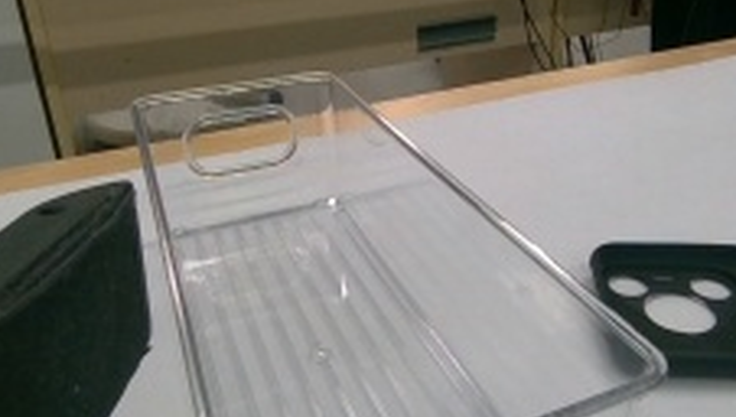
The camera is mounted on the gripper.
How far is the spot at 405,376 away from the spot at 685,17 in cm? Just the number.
146.1
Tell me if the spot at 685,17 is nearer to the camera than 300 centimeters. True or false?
true
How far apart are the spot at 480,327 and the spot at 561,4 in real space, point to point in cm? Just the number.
163.3
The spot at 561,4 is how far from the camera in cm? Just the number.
171.7
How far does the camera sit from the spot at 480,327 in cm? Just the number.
24.6
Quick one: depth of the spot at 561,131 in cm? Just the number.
46.9
